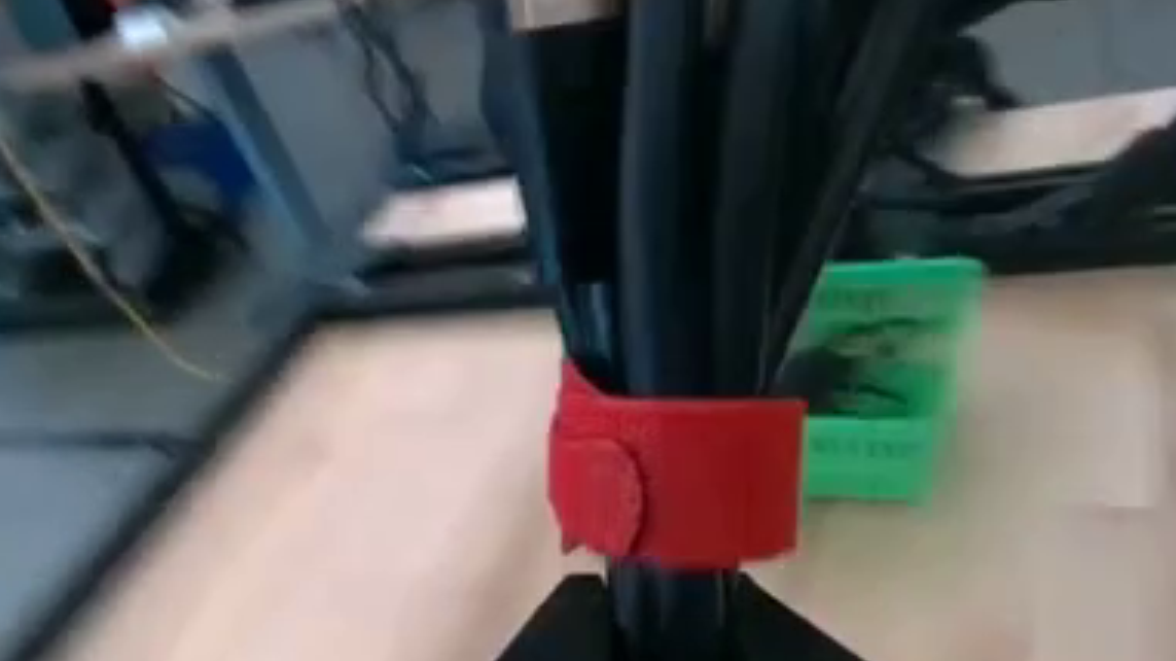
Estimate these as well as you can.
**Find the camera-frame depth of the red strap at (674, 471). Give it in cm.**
8.0 cm from the camera.

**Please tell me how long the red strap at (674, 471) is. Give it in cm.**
My estimate is 2.1 cm.

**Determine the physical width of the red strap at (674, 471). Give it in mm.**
That'd be about 13 mm.

